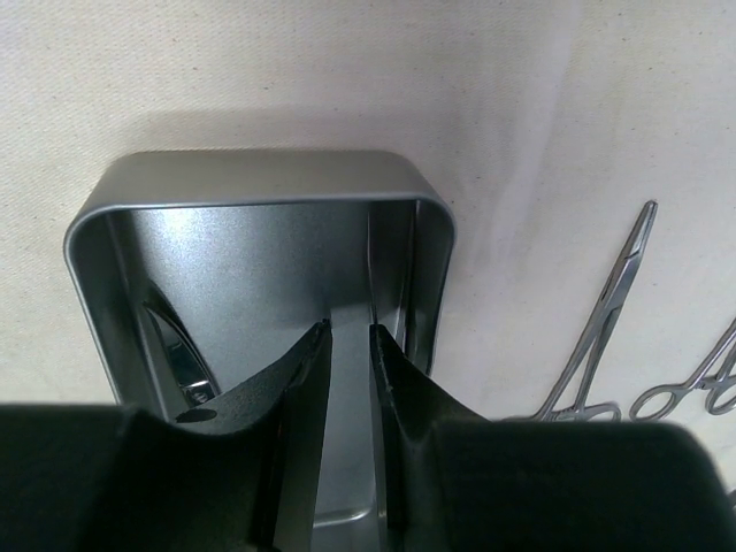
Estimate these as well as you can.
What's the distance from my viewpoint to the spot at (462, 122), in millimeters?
About 123 millimeters.
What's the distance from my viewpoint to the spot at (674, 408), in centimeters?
About 23.7 centimeters.
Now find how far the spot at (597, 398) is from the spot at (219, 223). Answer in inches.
About 7.6 inches.
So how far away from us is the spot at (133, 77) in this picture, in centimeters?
About 10.1 centimeters.
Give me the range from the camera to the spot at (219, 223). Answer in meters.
About 0.127 meters.
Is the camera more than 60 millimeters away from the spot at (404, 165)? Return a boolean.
True
